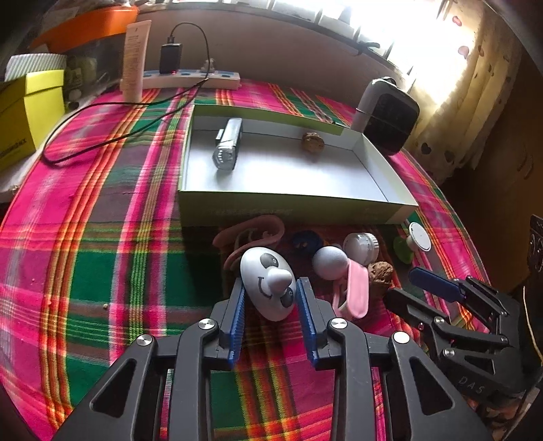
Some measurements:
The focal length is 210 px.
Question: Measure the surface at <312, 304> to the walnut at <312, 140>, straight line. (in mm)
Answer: 201

